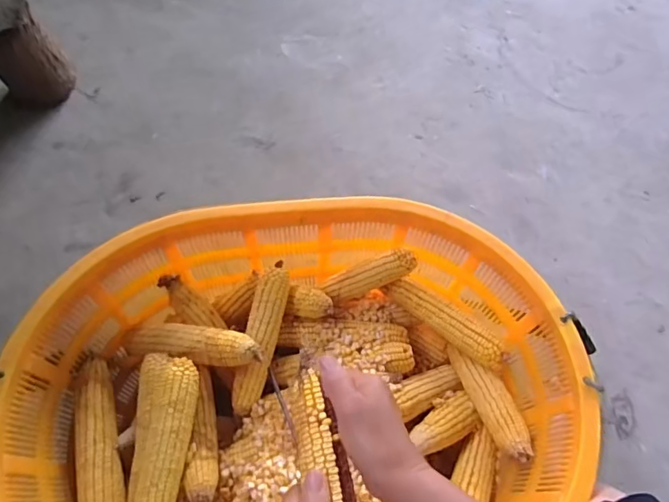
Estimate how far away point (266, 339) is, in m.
0.633
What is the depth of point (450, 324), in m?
0.655
